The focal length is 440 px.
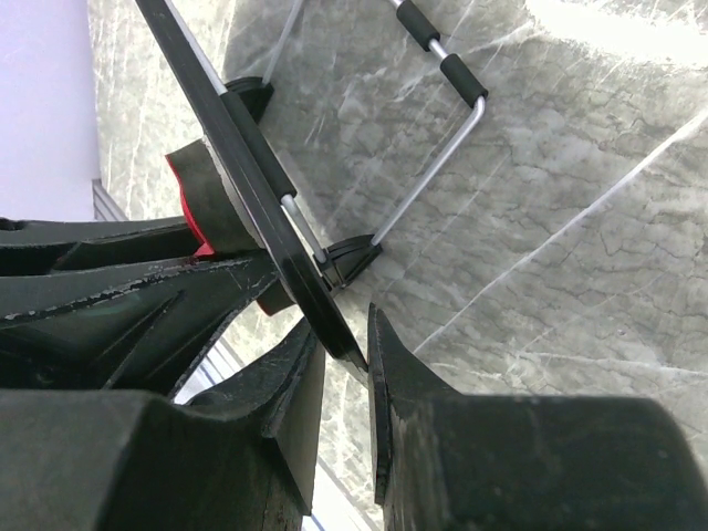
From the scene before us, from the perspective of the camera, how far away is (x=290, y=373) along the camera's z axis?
3.46 inches

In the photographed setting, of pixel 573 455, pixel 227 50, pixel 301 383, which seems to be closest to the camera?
pixel 573 455

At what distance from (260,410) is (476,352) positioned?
0.627ft

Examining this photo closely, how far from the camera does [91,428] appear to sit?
1.27 inches

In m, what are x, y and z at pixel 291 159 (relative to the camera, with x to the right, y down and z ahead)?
(-0.052, -0.076, 0.319)

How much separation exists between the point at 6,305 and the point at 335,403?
0.263 m

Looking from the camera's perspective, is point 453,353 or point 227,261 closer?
point 227,261

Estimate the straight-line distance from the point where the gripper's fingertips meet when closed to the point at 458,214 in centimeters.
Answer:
10.5

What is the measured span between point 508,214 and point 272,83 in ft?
0.672

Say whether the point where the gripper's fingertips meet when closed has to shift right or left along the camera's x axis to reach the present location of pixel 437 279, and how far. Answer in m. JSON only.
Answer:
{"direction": "right", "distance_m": 0.047}

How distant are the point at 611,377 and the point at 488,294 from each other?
0.216 feet

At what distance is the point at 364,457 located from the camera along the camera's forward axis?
33.2 cm

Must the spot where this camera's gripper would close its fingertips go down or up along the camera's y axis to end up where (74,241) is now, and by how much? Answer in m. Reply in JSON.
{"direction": "up", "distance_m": 0.025}

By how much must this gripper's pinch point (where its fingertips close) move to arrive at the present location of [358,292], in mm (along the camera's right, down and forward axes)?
(3, 1, 147)

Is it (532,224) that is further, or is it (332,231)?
(332,231)

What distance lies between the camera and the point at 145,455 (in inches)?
1.29

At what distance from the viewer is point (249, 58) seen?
330 mm

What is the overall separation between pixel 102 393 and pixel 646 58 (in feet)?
0.633

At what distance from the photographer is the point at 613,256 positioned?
6.99 inches

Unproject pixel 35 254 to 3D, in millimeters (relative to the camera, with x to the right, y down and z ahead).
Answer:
(-97, -3, 128)

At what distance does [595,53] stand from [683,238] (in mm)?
78

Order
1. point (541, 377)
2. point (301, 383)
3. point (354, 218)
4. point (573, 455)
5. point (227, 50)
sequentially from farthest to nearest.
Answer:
point (227, 50), point (354, 218), point (541, 377), point (301, 383), point (573, 455)

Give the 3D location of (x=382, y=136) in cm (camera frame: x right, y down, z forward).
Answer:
(1.1, -7.4, 25.2)

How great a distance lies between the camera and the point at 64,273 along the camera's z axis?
5.23 inches

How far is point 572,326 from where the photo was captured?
7.71 inches

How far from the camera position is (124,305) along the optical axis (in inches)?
5.05

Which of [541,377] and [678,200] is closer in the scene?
[678,200]
